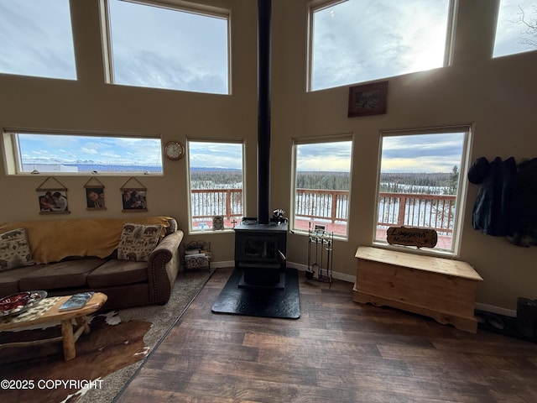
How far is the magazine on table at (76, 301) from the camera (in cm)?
166.9
